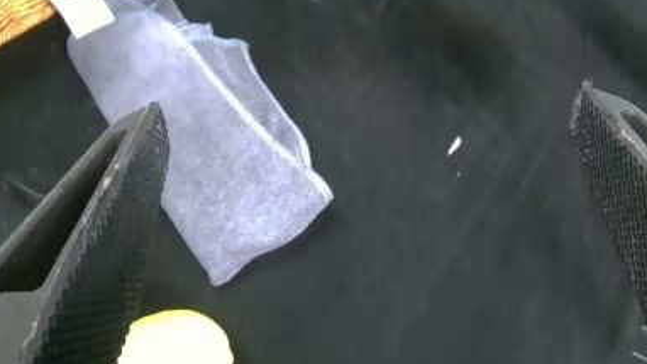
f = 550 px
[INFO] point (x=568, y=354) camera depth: 40.1 cm
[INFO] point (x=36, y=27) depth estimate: 33.2 cm
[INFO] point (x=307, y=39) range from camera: 41.5 cm
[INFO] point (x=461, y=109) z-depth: 45.2 cm
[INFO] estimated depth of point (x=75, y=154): 31.3 cm
